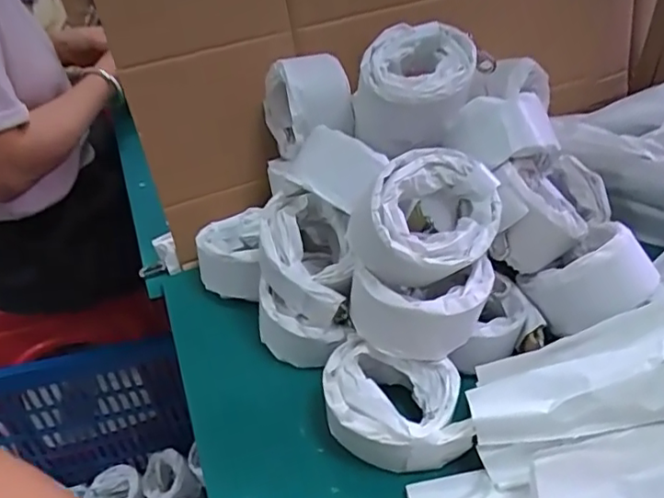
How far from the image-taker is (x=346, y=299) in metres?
0.438

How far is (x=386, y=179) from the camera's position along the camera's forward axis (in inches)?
15.17

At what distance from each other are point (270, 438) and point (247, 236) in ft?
0.684

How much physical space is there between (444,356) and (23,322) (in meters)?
0.808

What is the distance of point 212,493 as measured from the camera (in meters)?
0.418

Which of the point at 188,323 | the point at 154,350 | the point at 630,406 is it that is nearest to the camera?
the point at 630,406

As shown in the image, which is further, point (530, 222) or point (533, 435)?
point (530, 222)

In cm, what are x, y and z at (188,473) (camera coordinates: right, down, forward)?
(-26.4, 41.6, 107.0)

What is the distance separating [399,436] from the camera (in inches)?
14.86

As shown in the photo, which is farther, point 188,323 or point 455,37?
point 188,323

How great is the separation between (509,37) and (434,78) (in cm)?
40.1

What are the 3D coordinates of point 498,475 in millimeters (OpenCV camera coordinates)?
(110, 149, 381)

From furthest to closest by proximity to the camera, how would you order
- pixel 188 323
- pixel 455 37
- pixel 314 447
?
pixel 188 323
pixel 455 37
pixel 314 447

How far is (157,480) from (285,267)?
2.805 feet

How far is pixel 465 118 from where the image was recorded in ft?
1.514

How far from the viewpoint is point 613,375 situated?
35.9 centimetres

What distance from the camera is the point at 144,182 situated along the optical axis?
75.6cm

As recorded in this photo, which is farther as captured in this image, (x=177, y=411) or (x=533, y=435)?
(x=177, y=411)

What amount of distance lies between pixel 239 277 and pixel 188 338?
0.073 meters

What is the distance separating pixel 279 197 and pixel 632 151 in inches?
13.34

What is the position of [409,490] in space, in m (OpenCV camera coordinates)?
(0.052, 0.162, 0.388)

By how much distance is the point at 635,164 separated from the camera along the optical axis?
551 mm

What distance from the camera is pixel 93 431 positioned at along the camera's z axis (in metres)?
1.091
